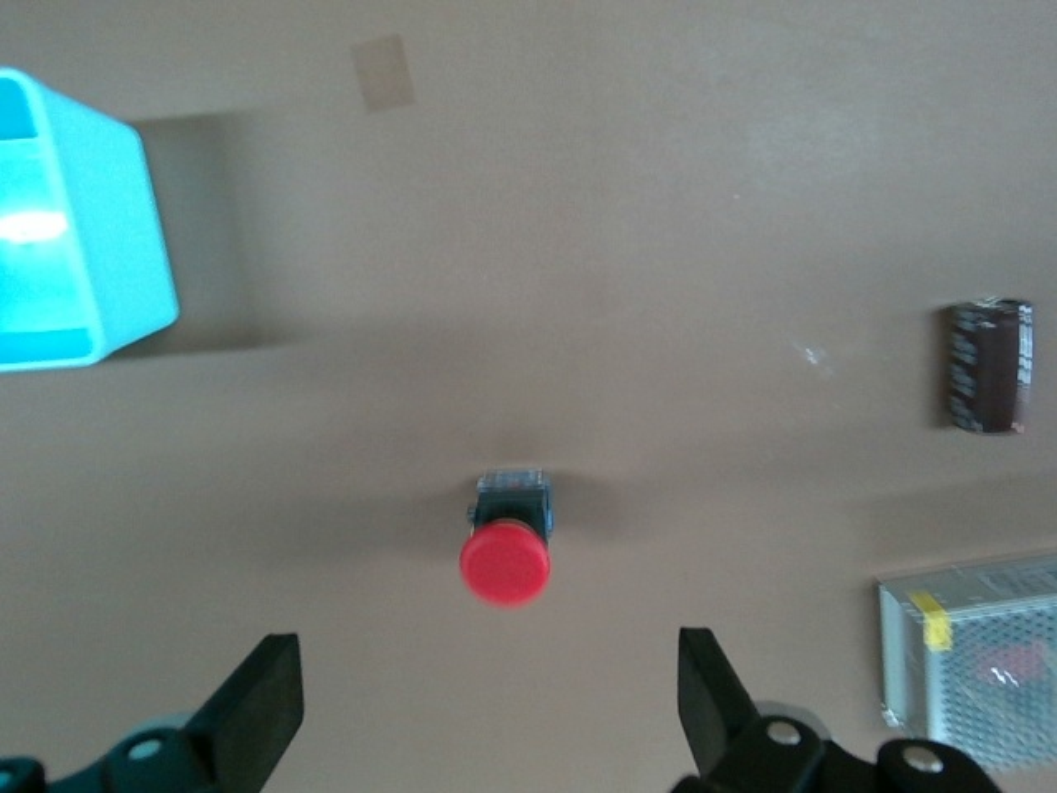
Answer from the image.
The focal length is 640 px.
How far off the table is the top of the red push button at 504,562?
7.4 cm
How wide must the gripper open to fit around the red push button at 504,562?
3.9 cm
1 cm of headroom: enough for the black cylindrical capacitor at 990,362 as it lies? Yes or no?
no
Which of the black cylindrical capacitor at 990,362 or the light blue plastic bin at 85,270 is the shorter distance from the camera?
the light blue plastic bin
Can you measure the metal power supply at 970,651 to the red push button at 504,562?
24.8 cm
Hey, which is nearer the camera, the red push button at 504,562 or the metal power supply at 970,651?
the red push button
